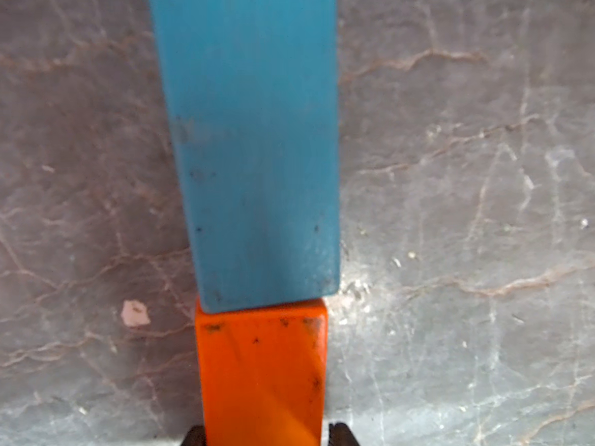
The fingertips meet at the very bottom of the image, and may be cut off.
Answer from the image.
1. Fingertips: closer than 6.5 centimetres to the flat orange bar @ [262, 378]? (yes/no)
yes
